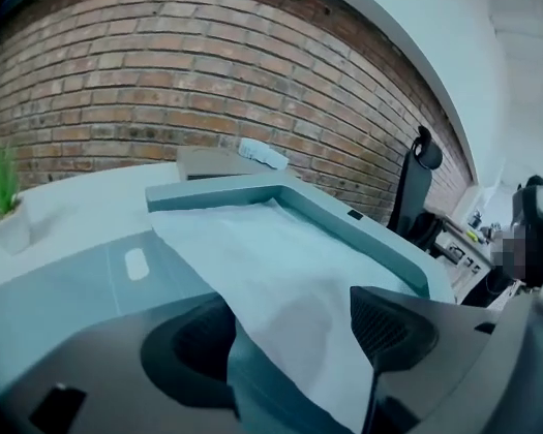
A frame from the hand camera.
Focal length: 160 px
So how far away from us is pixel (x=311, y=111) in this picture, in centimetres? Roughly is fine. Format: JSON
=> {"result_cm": 48}
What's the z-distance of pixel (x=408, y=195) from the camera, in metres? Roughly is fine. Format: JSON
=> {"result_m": 0.50}
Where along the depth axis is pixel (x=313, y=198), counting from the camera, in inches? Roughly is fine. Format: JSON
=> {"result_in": 9}
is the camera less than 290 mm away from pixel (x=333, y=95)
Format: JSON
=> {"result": false}
